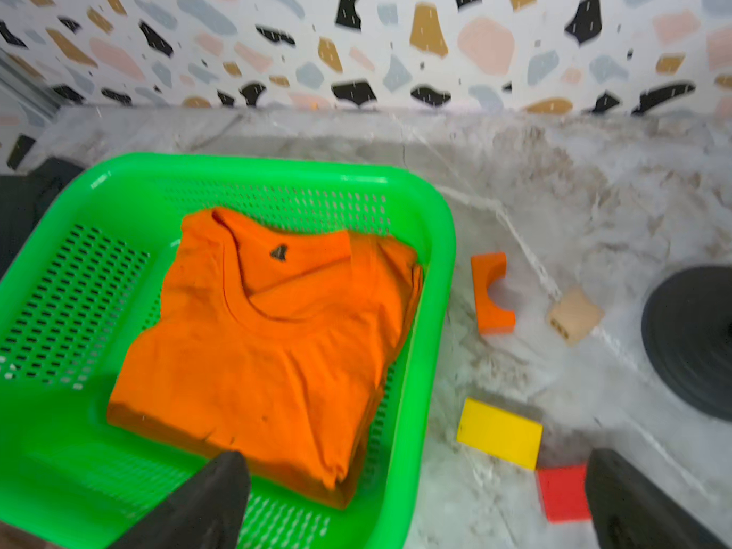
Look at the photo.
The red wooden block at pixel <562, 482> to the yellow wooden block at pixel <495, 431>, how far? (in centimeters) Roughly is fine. 5 centimeters
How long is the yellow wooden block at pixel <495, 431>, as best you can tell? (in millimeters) 58 millimeters
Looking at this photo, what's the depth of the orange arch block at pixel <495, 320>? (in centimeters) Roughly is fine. 29 centimeters
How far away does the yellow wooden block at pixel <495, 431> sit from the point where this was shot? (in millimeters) 267 millimeters
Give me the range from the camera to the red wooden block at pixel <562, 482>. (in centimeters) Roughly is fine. 24 centimeters
